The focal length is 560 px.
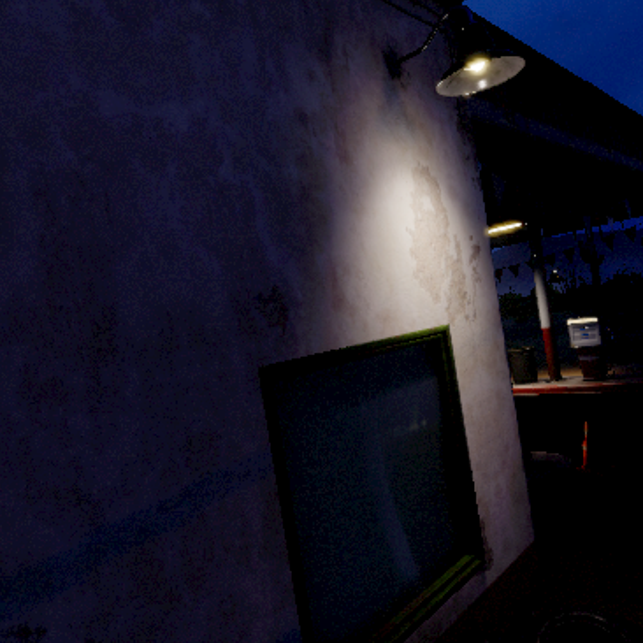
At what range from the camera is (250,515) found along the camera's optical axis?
2304 mm

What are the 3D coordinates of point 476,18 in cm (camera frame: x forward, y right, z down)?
(457, 115, -228)

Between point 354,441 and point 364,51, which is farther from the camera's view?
point 364,51

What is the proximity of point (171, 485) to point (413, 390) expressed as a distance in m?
1.87

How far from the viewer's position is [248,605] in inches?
88.0

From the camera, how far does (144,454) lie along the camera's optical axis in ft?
6.40

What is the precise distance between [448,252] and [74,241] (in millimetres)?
2710

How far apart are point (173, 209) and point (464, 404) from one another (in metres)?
2.48

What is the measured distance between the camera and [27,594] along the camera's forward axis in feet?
5.15

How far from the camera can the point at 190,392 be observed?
7.03ft

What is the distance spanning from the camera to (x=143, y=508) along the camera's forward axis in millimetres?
1916

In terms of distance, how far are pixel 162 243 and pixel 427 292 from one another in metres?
2.01

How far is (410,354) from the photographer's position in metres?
3.53

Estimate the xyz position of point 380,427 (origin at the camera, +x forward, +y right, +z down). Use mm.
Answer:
(3198, 319, 601)

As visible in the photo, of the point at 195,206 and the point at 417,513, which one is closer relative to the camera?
the point at 195,206

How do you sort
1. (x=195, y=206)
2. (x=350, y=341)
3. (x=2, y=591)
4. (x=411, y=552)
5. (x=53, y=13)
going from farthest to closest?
(x=411, y=552) → (x=350, y=341) → (x=195, y=206) → (x=53, y=13) → (x=2, y=591)

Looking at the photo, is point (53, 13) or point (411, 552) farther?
point (411, 552)

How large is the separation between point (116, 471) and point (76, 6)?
1670 millimetres

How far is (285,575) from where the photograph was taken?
2418 mm

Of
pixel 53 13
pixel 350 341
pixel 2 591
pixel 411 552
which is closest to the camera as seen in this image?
pixel 2 591

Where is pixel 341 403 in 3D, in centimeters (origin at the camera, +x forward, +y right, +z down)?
(296, 10, 43)

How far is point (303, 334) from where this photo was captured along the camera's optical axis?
270cm

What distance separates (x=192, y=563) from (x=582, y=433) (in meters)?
9.95
